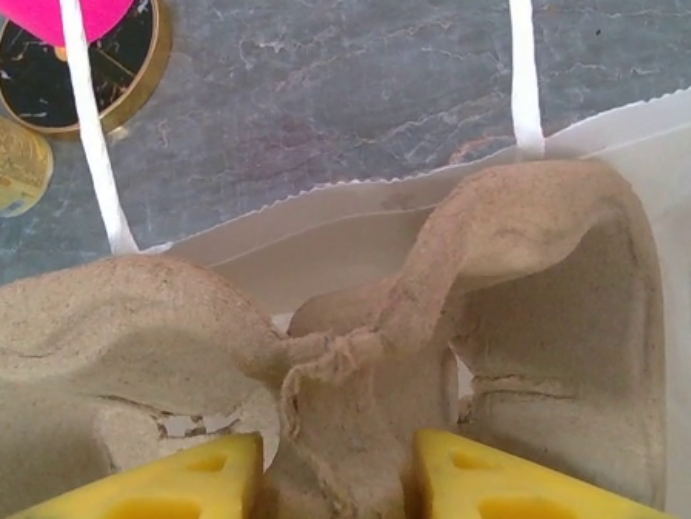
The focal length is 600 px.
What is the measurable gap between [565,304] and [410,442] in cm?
4.7

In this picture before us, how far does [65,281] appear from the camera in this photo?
0.10 metres

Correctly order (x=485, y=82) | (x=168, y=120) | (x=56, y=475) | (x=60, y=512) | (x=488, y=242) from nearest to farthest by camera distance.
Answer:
1. (x=60, y=512)
2. (x=488, y=242)
3. (x=56, y=475)
4. (x=485, y=82)
5. (x=168, y=120)

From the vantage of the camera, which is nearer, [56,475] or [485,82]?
[56,475]

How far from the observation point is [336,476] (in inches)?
2.94

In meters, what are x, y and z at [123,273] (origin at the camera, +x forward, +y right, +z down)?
(0.092, -0.034, 0.002)

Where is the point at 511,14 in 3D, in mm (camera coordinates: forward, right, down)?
(401, 113, -166)

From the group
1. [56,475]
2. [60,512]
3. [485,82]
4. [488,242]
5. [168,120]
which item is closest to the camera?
[60,512]

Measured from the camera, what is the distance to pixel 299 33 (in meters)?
0.44

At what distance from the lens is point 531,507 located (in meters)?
0.07

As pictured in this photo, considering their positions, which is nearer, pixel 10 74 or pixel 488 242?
pixel 488 242

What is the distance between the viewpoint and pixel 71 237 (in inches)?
18.32

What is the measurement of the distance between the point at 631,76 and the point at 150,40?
345 mm

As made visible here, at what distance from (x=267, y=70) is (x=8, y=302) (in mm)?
375

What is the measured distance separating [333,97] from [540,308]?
33.4 centimetres

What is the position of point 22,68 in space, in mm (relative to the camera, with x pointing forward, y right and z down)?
(481, -265, -157)

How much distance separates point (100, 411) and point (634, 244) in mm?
104

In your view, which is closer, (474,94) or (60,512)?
(60,512)

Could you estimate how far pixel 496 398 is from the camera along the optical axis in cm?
12.8

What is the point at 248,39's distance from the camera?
1.487ft

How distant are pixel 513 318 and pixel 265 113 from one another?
35.0 centimetres

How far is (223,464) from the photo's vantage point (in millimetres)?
80

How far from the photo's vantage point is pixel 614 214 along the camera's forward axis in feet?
0.33
